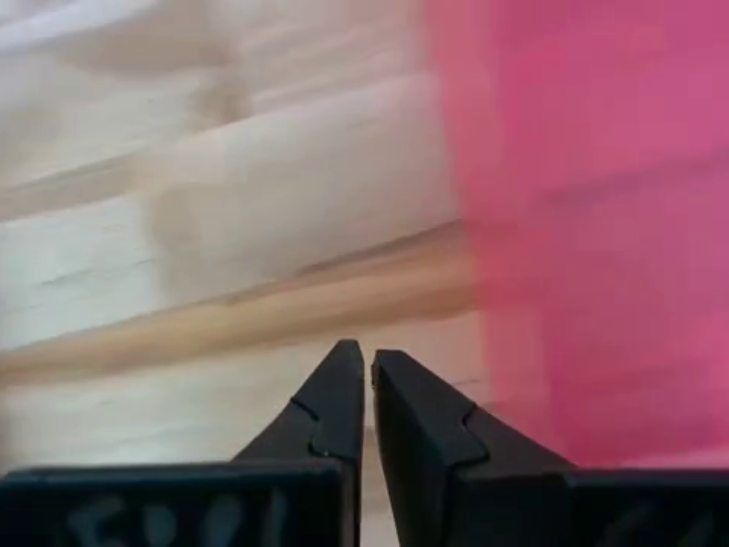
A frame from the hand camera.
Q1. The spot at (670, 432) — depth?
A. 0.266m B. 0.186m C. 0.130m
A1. C. 0.130m

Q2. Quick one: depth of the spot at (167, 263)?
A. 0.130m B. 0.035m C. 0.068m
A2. A. 0.130m

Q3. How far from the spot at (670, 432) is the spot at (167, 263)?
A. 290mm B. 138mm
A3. B. 138mm

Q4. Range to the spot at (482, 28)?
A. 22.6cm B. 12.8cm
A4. B. 12.8cm

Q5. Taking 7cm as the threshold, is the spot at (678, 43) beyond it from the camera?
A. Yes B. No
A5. A. Yes

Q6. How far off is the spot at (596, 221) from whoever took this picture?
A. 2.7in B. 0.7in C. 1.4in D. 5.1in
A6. D. 5.1in

